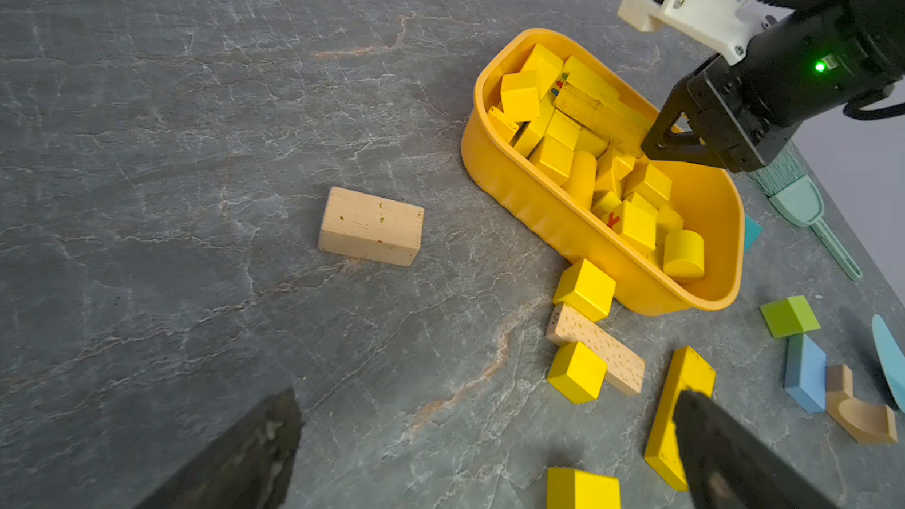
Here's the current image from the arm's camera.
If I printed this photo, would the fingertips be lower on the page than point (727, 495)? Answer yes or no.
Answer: no
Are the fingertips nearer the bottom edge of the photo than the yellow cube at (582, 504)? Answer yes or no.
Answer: no
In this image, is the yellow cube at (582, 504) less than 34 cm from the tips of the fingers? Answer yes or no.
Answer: yes
